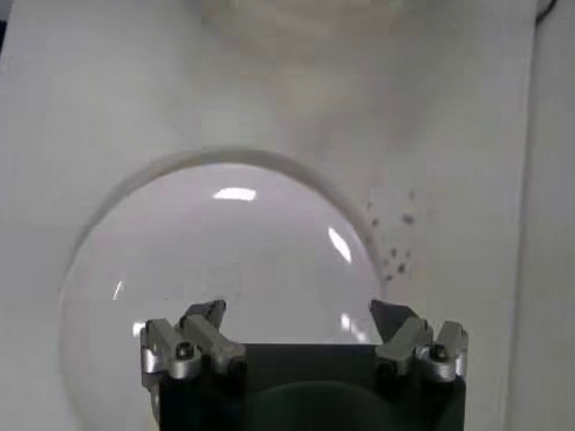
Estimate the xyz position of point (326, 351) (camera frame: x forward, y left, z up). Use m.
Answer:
(0.163, -0.016, -0.057)

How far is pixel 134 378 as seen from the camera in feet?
1.211

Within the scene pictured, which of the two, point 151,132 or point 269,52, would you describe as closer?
point 151,132

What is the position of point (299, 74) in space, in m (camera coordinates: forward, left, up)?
(0.434, -0.013, 0.157)

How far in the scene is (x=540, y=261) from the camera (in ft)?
1.460

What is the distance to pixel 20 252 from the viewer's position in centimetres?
36.1

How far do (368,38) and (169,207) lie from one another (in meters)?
0.299

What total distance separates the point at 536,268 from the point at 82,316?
0.489m

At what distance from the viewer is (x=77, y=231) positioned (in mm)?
373

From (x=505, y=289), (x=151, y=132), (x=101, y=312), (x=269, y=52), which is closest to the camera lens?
(x=101, y=312)

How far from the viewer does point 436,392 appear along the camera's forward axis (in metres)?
0.144

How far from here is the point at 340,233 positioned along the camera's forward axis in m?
0.402

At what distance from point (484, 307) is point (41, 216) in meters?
0.489

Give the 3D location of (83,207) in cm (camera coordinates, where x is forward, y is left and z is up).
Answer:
(37.6, 20.0, 0.7)

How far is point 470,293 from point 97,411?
41.4cm

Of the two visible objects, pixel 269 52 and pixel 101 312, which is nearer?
pixel 101 312

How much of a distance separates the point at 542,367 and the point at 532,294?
0.258 ft

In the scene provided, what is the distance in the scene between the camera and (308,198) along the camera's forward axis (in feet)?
1.302

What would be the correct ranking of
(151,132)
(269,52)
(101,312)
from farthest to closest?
(269,52) > (151,132) > (101,312)

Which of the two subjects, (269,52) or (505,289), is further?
(505,289)

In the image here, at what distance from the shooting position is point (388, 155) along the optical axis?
17.63 inches

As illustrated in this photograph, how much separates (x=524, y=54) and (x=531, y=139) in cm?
11.0

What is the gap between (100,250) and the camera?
0.357 metres
